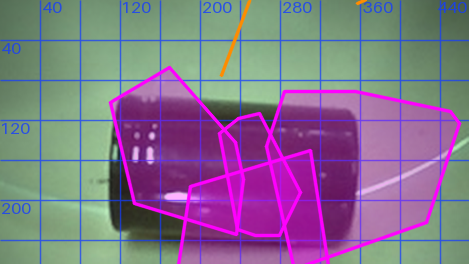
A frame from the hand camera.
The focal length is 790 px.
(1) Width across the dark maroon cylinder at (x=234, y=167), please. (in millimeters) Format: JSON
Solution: {"answer_mm": 28}
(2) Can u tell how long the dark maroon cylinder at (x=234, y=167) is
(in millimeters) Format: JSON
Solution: {"answer_mm": 50}
